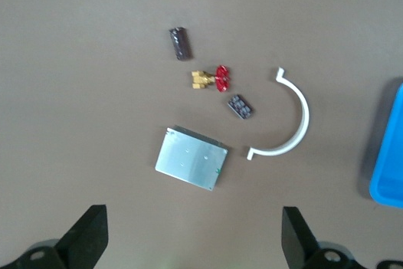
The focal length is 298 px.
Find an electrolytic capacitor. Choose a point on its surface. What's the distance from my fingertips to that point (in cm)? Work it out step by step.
Where the fingertips would meet: at (194, 222), depth ≈ 16.4 cm
Electrolytic capacitor: at (181, 43), depth ≈ 58.7 cm
Forward = object depth − fingertip depth = 58.7 − 16.4 = 42.3 cm
Right of the fingertips ≈ -5.3 cm
Down from the fingertips ≈ -19.5 cm
Distance = √(forward² + right² + down²) = √(42.3² + (-5.3)² + (-19.5)²) = 46.9 cm
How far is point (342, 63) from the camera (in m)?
0.585
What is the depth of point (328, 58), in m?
0.585
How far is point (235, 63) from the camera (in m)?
0.606
